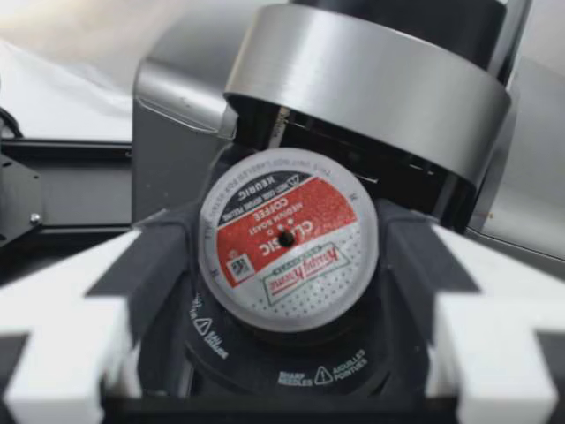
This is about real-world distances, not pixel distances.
### need distance pixel x=19, y=274 to pixel x=479, y=168
18.4 inches.

### Could you estimate how far pixel x=479, y=168 is from the camera?
7.4 inches.

### Compute the depth of pixel x=546, y=89 in camera coordinates.
12.3 inches.

### In this picture, how far from the camera is pixel x=63, y=238?
22.3 inches.

### Please report the distance between the lens and pixel x=19, y=274.
20.8 inches.

